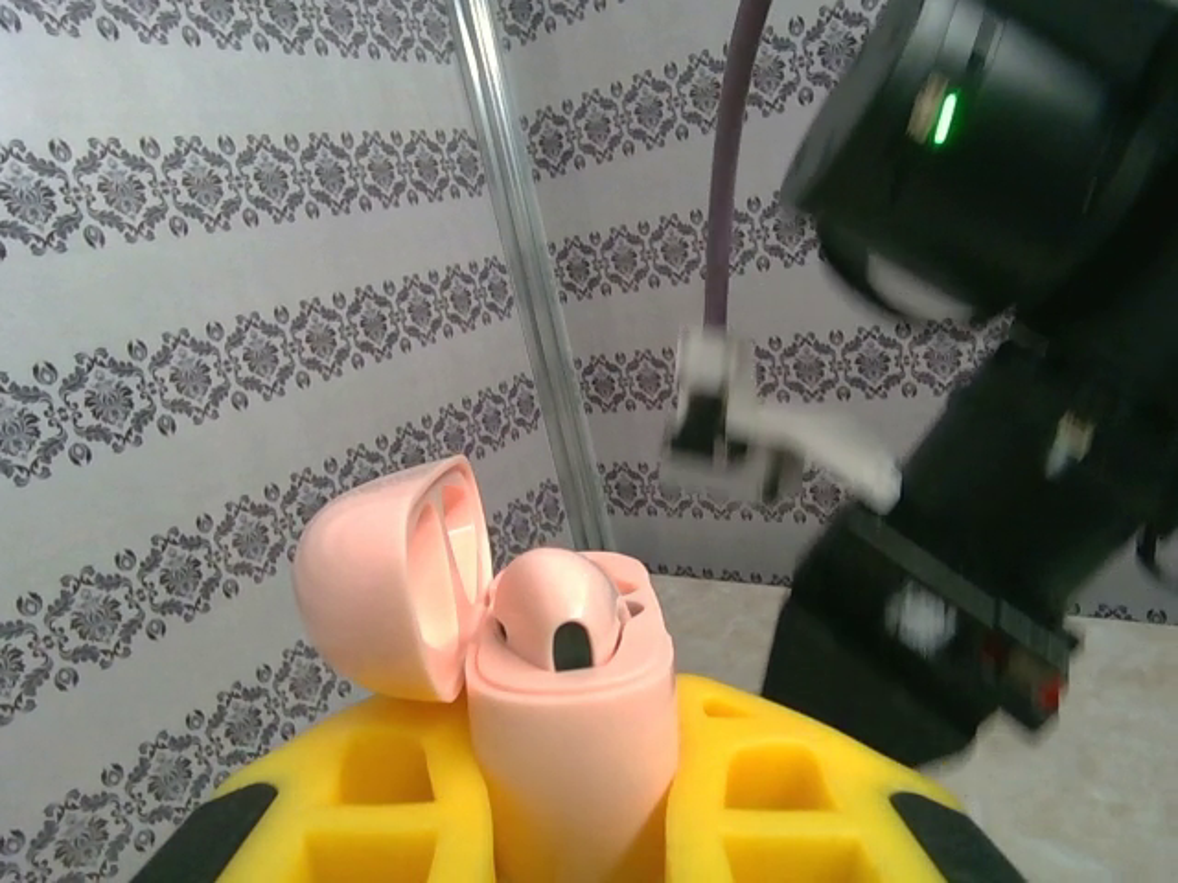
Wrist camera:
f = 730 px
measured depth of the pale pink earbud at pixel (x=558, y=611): 7 cm.
